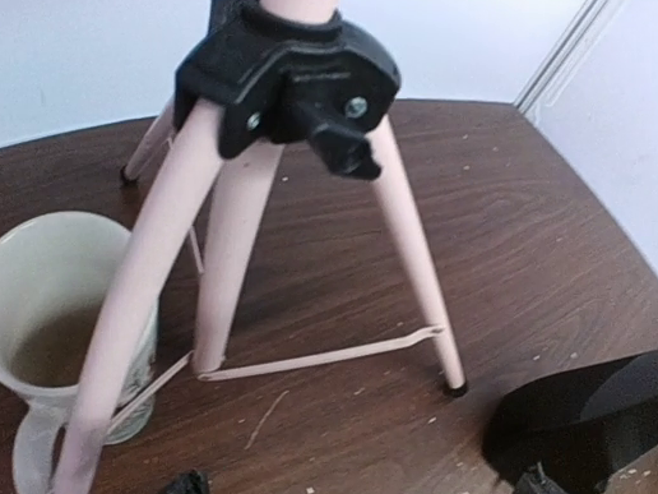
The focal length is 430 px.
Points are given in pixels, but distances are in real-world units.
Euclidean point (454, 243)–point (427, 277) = 30.2 cm
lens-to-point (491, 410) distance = 35.5 cm
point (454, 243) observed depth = 47.7 cm
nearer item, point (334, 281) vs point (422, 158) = point (334, 281)
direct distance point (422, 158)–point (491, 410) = 33.8 cm
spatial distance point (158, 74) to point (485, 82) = 58.0 cm
